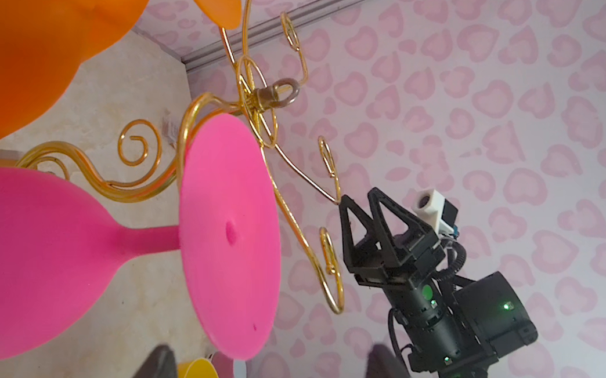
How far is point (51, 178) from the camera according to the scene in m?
0.160

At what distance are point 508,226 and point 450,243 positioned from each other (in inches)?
13.20

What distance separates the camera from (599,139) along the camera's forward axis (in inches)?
29.91

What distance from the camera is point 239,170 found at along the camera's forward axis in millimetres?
143

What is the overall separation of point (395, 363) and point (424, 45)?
0.833 metres

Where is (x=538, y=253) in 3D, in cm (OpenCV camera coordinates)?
(43.2, 10.5, 77.9)

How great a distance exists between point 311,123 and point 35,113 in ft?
2.375

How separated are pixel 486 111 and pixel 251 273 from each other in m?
0.777

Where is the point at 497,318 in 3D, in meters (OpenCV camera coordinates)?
(0.209, 0.129, 0.461)

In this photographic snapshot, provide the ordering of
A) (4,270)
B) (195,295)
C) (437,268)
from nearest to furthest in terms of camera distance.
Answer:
1. (195,295)
2. (4,270)
3. (437,268)

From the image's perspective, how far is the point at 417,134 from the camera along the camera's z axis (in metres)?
0.827

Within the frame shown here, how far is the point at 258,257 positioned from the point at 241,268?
0.54 inches

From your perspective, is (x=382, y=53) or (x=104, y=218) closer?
(x=104, y=218)

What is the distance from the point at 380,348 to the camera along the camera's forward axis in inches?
3.83

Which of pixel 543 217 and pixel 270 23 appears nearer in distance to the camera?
pixel 543 217

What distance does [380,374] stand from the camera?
0.294ft

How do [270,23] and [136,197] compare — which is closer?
[136,197]

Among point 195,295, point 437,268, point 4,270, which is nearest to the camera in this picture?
point 195,295

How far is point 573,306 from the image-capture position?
0.766m

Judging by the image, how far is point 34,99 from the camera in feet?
0.536

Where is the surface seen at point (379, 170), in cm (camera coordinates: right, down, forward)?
(15.7, -4.1, 84.3)

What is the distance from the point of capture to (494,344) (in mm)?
465

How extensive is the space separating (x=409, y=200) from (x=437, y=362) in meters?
0.391
